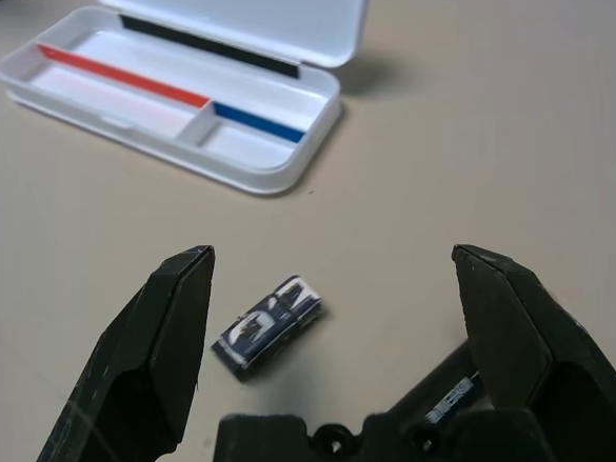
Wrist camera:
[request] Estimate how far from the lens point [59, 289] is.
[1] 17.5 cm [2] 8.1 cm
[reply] [1] 17.5 cm
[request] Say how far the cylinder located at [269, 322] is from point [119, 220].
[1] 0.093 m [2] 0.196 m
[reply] [1] 0.093 m
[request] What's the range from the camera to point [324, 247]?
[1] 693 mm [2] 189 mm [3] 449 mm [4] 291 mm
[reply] [2] 189 mm
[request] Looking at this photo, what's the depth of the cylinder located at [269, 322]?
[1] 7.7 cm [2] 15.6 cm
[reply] [2] 15.6 cm
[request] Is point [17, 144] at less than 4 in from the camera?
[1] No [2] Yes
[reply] [1] No
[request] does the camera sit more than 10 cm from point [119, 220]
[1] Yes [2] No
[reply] [1] Yes
